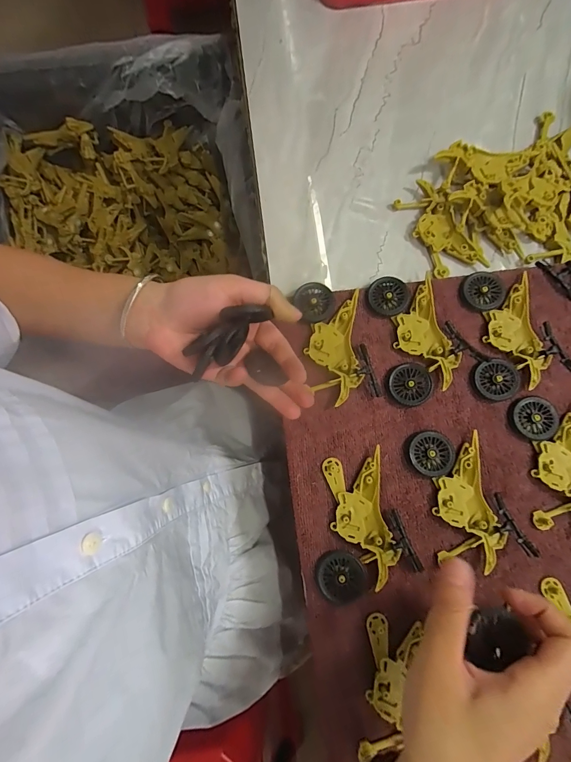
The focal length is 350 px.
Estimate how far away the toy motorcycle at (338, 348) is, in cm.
31.4
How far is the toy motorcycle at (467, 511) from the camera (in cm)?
28.5
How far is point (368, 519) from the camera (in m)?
0.279
